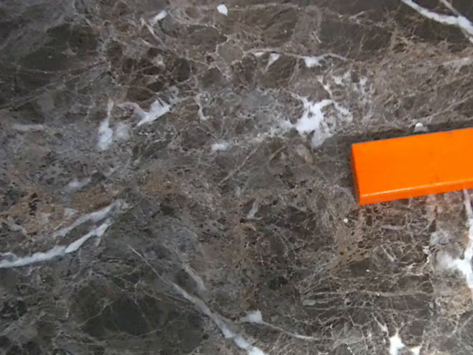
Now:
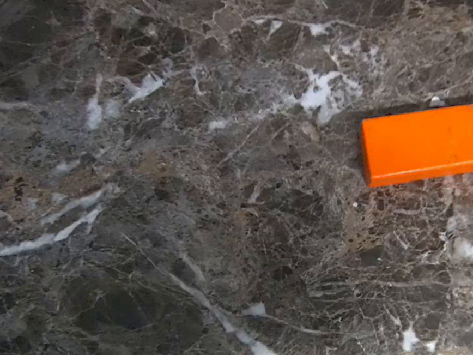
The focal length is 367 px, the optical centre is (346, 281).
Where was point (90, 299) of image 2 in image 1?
[97, 306]
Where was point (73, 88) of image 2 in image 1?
[86, 112]
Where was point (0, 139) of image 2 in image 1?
[16, 158]
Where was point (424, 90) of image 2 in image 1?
[409, 117]
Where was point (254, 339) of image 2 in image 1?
[251, 344]
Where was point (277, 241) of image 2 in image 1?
[273, 254]
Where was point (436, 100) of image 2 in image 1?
[419, 126]
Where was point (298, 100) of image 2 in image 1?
[294, 124]
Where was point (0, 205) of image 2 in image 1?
[15, 219]
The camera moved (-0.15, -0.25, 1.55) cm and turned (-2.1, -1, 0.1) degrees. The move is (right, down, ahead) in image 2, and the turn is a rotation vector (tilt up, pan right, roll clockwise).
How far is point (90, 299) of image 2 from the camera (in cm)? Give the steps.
Match in image 1: (97, 306)
Lens distortion: small
Corrected for the turn = (97, 306) rotated by (2.1, 1, -0.1) degrees = (107, 293)
Parallax in x = 107 − 90 = 17 px
Pixels from centre = 107 − 346 = -239 px
Depth = (focal length × move right − pixels from centre × move ahead) / parallax = (367 × (-0.15) − (-239) × 1.55) / 17 = (-55.05 − (-370.45)) / 17 = 315.4 / 17 = 18.6 cm
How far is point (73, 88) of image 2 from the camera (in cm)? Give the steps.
Match in image 1: (86, 112)
Lens distortion: small, but non-square pixels can throw off triangulation
Depth ≈ 19.0 cm
